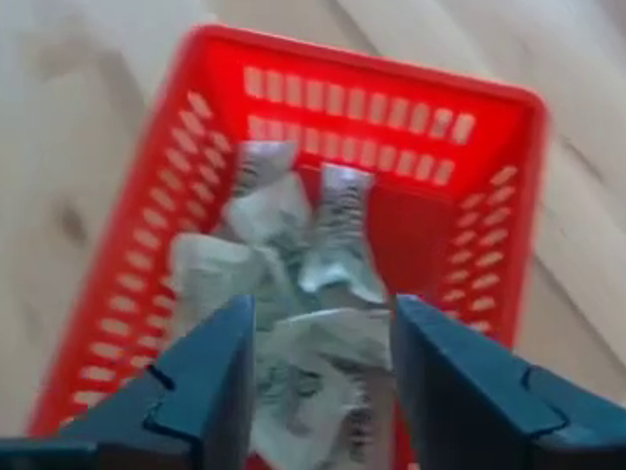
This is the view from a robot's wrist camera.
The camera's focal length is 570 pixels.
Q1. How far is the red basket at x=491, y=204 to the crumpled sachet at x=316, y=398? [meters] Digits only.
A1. 0.082

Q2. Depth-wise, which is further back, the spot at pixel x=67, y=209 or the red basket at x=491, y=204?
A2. spot at pixel x=67, y=209

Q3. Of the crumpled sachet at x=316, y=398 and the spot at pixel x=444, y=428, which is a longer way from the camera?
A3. crumpled sachet at x=316, y=398

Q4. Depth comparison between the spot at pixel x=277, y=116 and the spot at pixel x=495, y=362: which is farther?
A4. spot at pixel x=277, y=116

